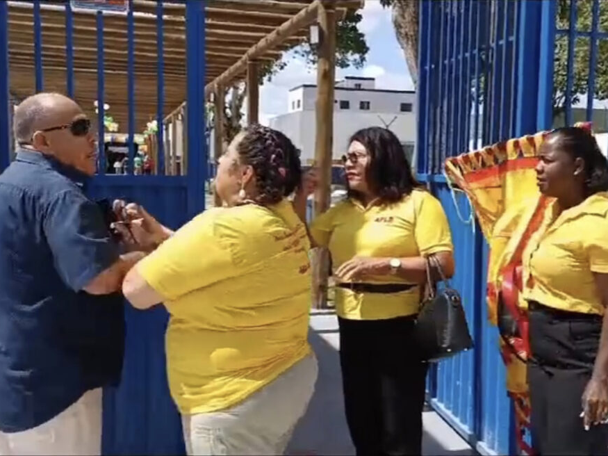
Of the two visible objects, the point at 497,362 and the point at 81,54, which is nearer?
the point at 497,362

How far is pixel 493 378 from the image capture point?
3.76 meters

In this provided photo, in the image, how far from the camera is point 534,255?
261 cm

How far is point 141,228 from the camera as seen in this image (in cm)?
253

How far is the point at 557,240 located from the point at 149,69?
17.7 feet

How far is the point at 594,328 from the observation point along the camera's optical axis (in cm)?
249

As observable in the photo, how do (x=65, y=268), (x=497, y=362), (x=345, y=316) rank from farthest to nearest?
(x=497, y=362) → (x=345, y=316) → (x=65, y=268)

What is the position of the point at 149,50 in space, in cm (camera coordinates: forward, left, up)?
(675, 139, 159)

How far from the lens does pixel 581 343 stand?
98.9 inches

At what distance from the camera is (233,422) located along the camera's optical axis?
2.13m

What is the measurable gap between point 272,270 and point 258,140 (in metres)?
0.38

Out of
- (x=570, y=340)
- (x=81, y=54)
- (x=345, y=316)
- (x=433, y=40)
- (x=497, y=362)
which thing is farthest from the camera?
(x=81, y=54)

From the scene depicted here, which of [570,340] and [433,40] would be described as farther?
[433,40]

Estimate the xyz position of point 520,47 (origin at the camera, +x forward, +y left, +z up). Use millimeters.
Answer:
(3405, -985, 819)

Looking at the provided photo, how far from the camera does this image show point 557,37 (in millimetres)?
3617

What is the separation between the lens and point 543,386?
2617 millimetres

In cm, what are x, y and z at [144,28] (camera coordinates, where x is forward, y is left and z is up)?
(580, 123, 153)

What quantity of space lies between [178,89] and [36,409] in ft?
26.6

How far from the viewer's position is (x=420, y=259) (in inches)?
112

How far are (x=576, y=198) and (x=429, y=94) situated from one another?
2.17 metres

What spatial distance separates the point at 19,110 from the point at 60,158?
0.19 metres

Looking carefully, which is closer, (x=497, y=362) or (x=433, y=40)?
(x=497, y=362)

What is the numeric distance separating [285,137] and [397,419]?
4.22 feet
